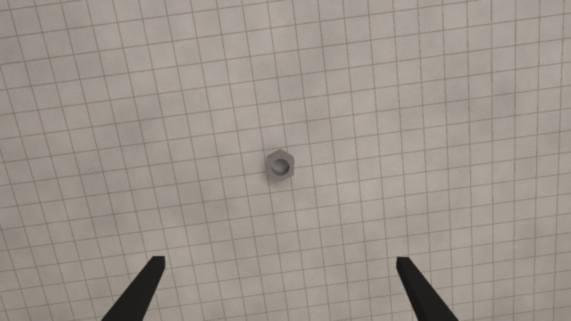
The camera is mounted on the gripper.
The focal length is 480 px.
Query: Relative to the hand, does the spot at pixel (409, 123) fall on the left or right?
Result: right
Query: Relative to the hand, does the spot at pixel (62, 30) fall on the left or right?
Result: left
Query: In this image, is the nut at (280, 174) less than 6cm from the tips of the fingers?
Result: No
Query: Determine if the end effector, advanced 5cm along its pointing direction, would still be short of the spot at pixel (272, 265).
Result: Yes
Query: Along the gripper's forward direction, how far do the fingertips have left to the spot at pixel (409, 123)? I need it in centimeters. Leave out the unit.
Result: 12.0
